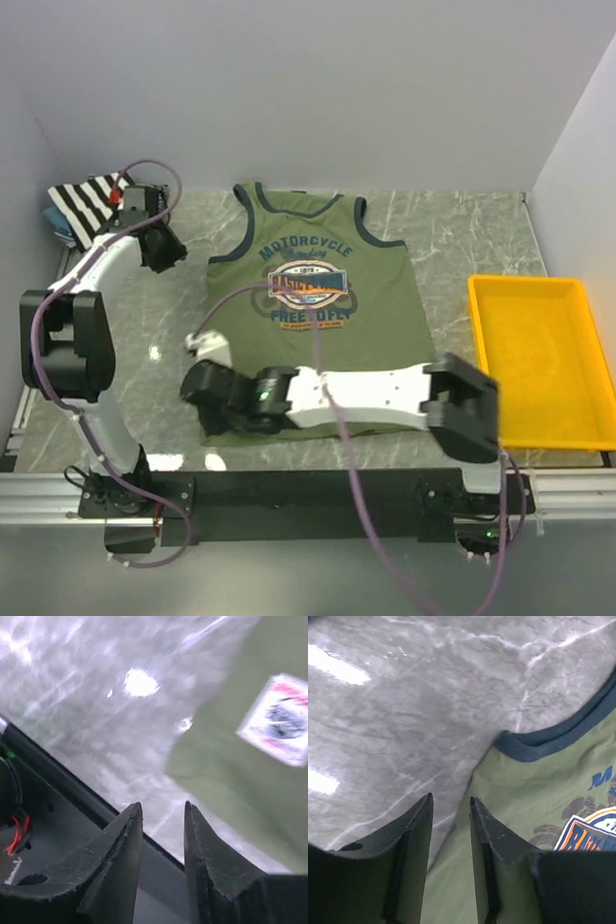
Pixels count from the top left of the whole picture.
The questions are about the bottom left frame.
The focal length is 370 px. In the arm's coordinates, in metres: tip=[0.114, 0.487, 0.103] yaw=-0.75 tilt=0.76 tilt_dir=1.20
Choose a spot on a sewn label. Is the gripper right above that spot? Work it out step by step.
Sewn label: pixel (289, 719)
Spot straight below the gripper: (216, 772)
Gap right in the picture ≈ 0.042 m
Gap up in the picture ≈ 0.034 m
Picture right, in the arm's axes = (cos(yaw), sin(yaw)) = (cos(-0.75), sin(-0.75)) = (0.732, -0.682)
Picture up, in the arm's axes = (-sin(yaw), cos(yaw)) = (0.682, 0.732)
Move = gap right × picture right + gap up × picture up = 0.042 × (0.732, -0.682) + 0.034 × (0.682, 0.732) = (0.054, -0.004) m
Target = tip + move = (0.114, 0.487) + (0.054, -0.004) = (0.168, 0.483) m
Distance to move = √(0.054² + (-0.004)²) = 0.054 m
Lined up (within 0.02 m)? 0.054 ≥ 0.02, so no
